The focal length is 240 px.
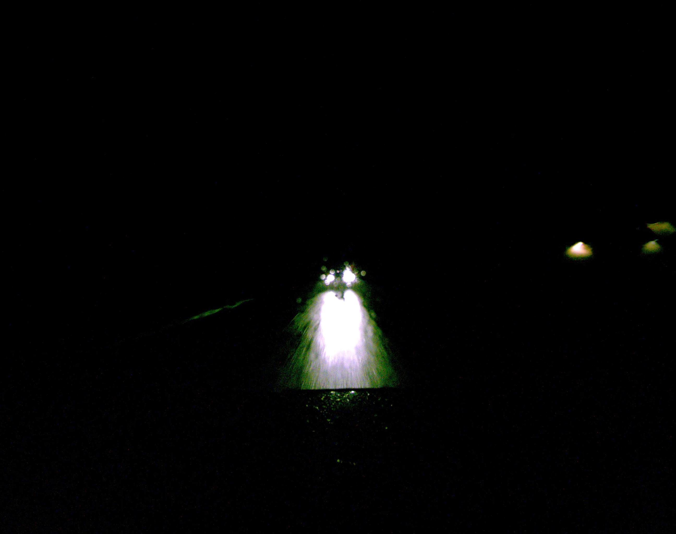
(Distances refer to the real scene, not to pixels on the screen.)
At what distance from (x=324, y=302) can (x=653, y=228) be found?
102 metres

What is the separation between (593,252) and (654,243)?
467 inches

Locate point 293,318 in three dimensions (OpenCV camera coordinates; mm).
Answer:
(-1576, 1659, 8118)

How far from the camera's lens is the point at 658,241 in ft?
155

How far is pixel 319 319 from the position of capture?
7.90 m

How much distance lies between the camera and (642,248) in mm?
47386

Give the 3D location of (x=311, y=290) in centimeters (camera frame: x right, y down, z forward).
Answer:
(-221, 159, 1857)

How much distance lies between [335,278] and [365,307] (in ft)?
29.8

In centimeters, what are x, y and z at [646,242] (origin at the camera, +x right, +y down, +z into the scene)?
(6121, -545, 4736)

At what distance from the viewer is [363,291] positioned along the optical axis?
53.3 ft

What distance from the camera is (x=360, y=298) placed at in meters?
12.8

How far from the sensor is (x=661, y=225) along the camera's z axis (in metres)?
63.0

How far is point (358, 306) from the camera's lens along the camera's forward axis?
10163 mm

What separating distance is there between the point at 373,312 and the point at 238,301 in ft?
23.1

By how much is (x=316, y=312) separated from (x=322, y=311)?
246mm

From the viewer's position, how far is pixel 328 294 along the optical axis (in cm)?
1529

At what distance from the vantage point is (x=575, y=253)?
4772 cm
